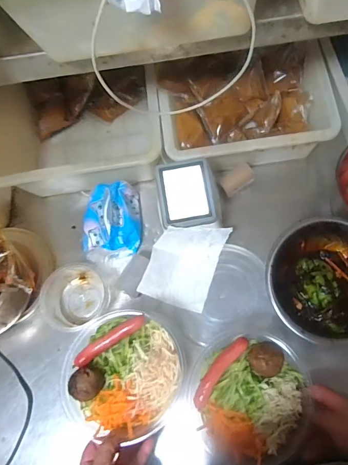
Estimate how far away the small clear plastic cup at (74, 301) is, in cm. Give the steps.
Opposite edges: (44, 315), (101, 276)
Real span ≈ 11.3 cm
Apparent span = √((101 - 44)² + (315 - 276)²) = 69 px
Focal length ≈ 370 px
Depth = focal length × real span / apparent span = 370 × 11.3 / 69 = 60.6 cm
